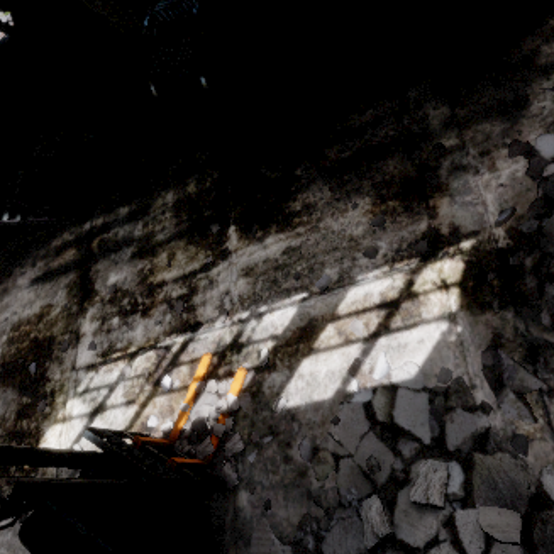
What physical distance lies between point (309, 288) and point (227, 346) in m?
1.26

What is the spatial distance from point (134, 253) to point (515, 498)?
602cm

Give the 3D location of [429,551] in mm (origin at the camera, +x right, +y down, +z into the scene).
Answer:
(1269, 2197, 4658)

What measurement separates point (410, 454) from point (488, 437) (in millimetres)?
735

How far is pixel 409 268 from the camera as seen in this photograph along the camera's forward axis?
19.0ft

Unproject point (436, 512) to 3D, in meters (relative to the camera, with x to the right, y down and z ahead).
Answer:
(1.37, 1.95, 4.77)

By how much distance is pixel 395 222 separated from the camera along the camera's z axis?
6.06 m

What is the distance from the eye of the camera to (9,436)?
338 inches

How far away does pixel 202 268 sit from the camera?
753cm

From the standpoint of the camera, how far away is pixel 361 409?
5642 mm

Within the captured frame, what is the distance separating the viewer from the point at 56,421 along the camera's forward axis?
814cm

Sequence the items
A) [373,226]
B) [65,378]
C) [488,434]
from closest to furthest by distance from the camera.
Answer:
1. [488,434]
2. [373,226]
3. [65,378]

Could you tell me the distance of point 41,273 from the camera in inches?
377

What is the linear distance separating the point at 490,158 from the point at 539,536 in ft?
11.6

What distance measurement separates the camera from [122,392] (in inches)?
299

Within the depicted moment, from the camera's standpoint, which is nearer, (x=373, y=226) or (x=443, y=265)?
(x=443, y=265)

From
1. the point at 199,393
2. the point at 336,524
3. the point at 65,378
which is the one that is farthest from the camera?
the point at 65,378

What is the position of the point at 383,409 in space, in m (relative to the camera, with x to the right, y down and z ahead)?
(1.08, 1.27, 5.51)

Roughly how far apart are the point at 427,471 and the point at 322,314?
78.5 inches

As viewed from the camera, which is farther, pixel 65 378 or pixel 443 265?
pixel 65 378

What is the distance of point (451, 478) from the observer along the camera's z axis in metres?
4.90

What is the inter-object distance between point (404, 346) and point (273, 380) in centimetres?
159

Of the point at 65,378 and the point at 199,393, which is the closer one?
the point at 199,393
